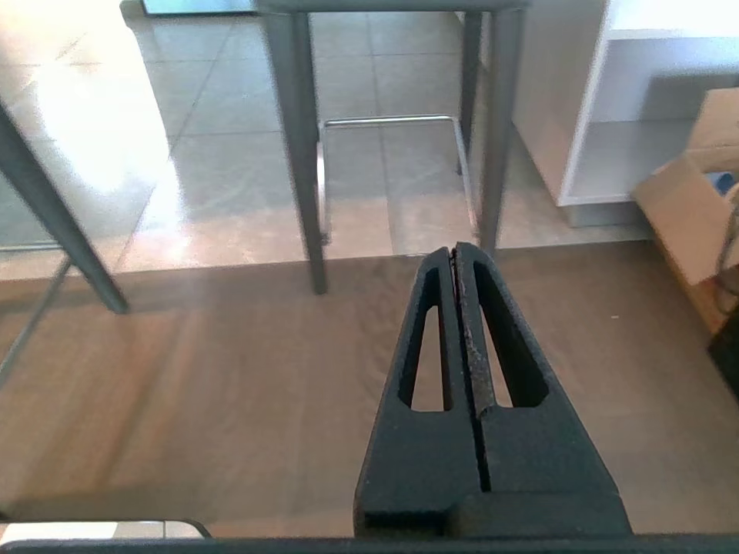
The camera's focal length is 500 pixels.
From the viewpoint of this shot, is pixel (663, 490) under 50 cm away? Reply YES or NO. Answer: NO.
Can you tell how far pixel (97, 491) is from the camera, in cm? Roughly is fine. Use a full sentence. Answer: The range from the camera to pixel (97, 491) is 76 cm.
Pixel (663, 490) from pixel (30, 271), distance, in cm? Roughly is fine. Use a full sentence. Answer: Going straight from pixel (663, 490) to pixel (30, 271) covers 126 cm.
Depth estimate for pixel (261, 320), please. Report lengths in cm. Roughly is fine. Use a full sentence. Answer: Along the camera's viewing axis, pixel (261, 320) is 98 cm out.
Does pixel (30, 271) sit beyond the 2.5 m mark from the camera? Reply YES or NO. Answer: NO.
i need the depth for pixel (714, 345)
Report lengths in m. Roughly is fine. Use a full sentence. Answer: From where the picture was taken, pixel (714, 345) is about 0.83 m away.
